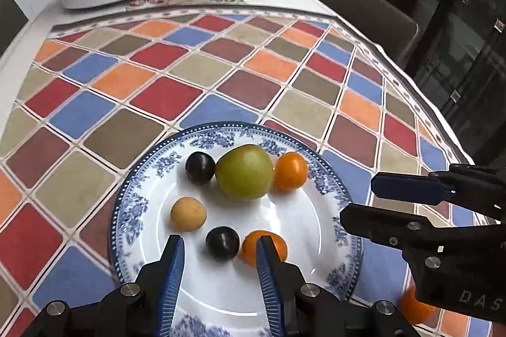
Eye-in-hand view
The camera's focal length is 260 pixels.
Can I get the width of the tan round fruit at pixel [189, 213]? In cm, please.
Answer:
~2.8 cm
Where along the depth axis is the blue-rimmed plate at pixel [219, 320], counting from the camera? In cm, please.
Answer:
~16.6 cm
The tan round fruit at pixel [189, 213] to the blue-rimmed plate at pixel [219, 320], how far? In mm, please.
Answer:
~84 mm
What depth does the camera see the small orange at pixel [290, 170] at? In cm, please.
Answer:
~21.9 cm
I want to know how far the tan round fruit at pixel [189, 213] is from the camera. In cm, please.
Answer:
~19.1 cm
